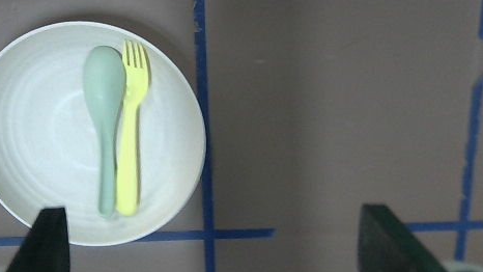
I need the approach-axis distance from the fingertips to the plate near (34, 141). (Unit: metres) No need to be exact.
About 0.27 metres, forward only.
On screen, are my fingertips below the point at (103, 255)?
No.
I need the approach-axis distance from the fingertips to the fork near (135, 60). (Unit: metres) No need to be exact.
About 0.26 metres, forward only.
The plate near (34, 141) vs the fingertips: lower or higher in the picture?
The plate near (34, 141) is higher in the picture.
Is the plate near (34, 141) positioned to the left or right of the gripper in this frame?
Easy: left.
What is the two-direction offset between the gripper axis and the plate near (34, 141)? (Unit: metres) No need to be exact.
Go 0.15 metres to the left and 0.06 metres down.
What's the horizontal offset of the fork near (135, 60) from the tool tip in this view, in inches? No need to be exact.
It's 2 inches to the left.
